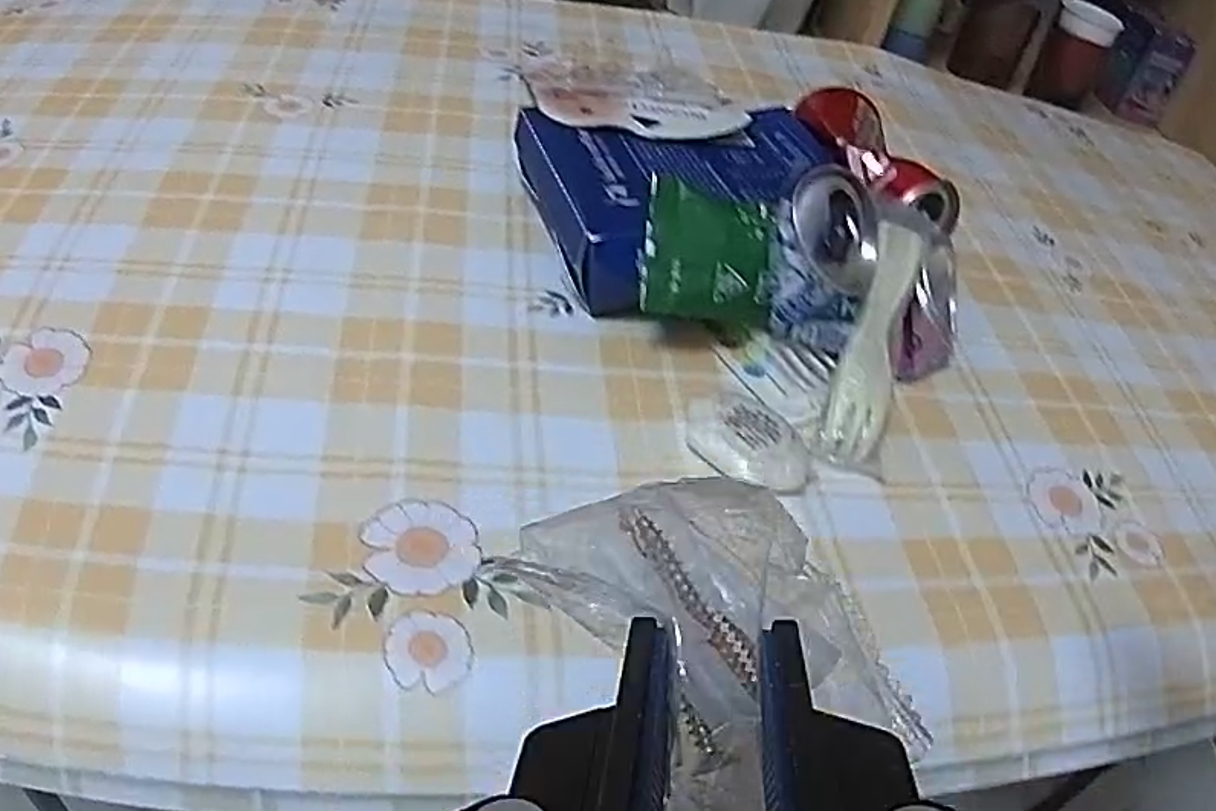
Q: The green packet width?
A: 0.052 meters
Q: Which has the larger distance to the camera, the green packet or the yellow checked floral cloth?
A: The green packet
